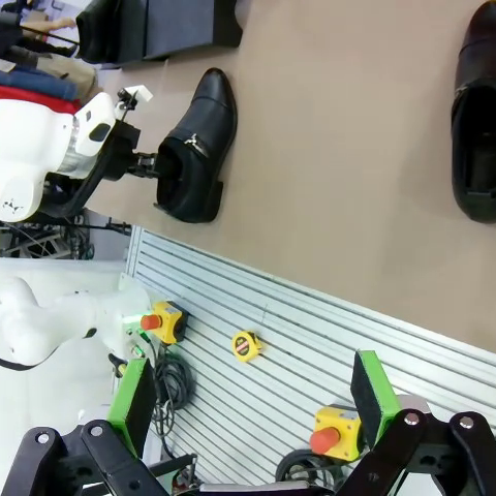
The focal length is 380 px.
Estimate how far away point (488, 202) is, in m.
0.28
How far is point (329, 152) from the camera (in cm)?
49.0
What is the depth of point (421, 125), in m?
0.40
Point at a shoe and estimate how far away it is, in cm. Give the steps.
Pixel: (192, 152)
Opposite edges: (166, 137), (228, 151)
Span in pixels = sqrt((228 - 166)^2 + (151 - 137)^2) = 64 px
Physical span: about 10.3 cm
Distance = focal length * physical span / span in pixels = 380 * 10.3 / 64 = 61.2 cm
